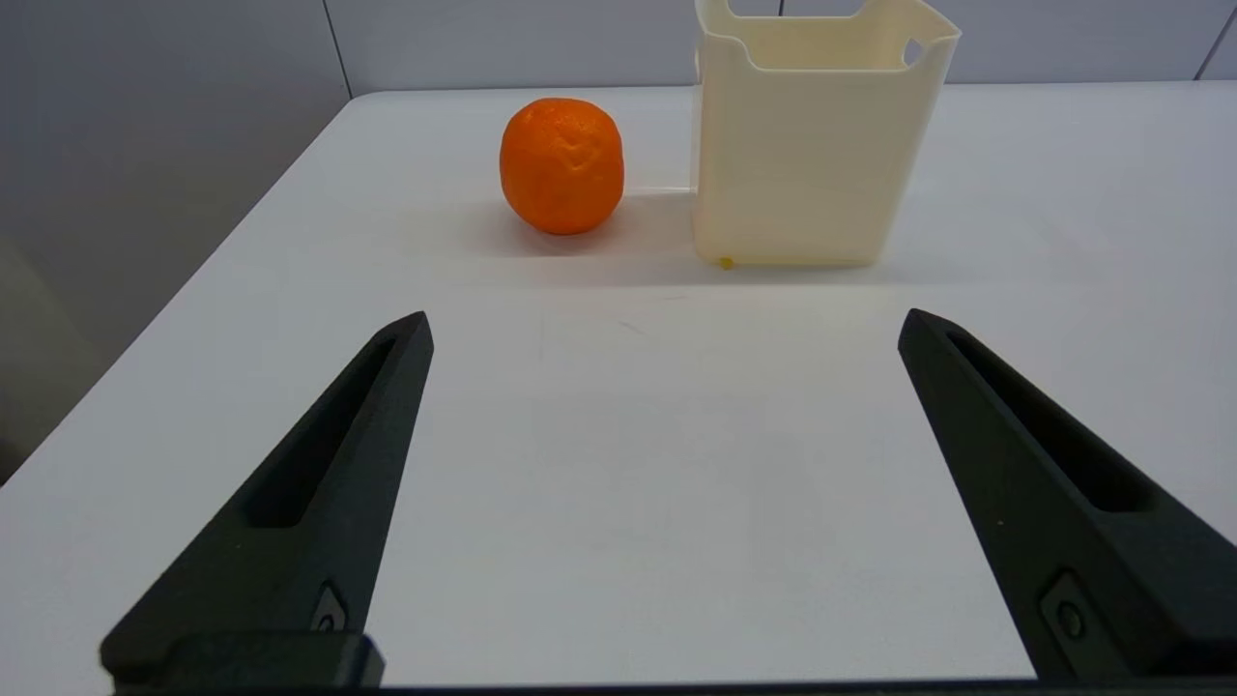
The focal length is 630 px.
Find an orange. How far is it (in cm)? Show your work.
Position in the image: (560, 156)
Edges: (561, 98), (561, 234)
Apparent span = 234 - 98 = 136 px
Physical span: about 7.6 cm
Distance = focal length * physical span / apparent span = 630 * 7.6 / 136 = 35.2 cm
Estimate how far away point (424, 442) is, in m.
0.261
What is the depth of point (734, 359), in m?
0.298
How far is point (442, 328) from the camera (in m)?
0.319
